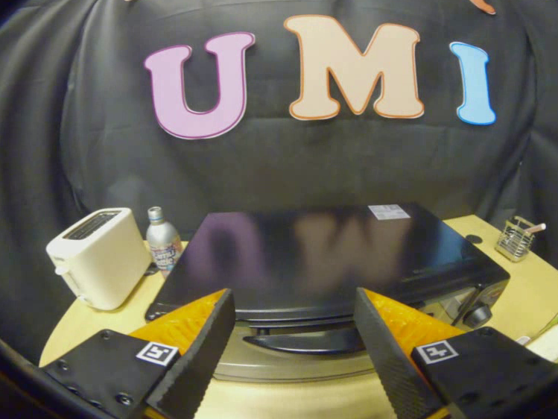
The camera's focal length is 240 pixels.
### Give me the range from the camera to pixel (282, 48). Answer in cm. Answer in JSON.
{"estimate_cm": 45.7}

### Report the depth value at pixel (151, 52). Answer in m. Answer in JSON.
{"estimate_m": 0.466}

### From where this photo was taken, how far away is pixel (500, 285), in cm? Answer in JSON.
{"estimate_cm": 14.9}

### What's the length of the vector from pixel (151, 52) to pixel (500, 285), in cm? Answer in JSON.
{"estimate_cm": 87.2}

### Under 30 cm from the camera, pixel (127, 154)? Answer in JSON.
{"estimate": false}

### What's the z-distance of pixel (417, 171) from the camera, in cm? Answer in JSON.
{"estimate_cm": 59.0}

